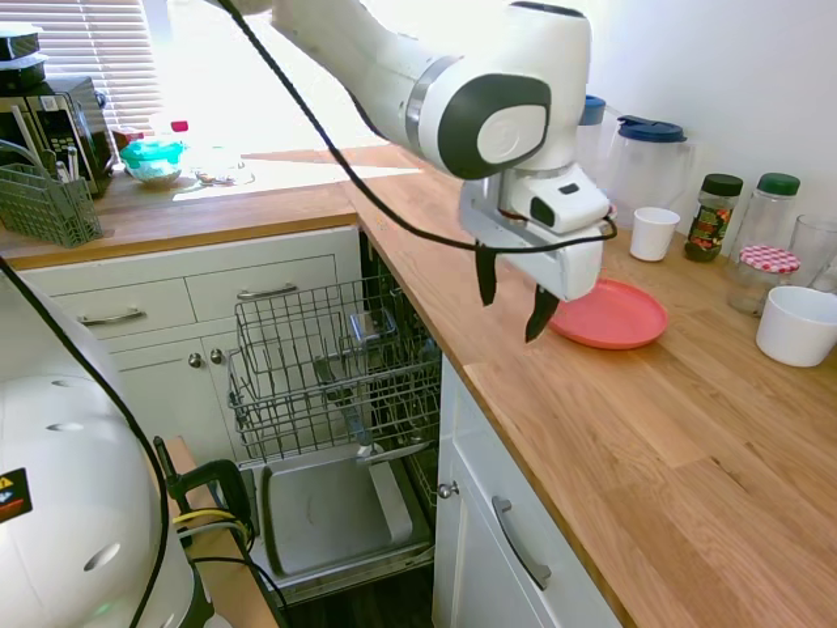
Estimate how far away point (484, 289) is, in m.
0.652
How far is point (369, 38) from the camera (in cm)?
42.4
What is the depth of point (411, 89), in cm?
41.7
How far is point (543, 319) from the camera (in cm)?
58.4
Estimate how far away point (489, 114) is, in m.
0.381
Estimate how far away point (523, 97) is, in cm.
38.7
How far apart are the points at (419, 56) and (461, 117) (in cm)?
8.8
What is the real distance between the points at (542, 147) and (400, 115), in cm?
12.3
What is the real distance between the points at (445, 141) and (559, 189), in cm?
14.0
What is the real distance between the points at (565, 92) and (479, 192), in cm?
16.5
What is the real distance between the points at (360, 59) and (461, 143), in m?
0.124
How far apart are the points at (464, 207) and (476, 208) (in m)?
0.024
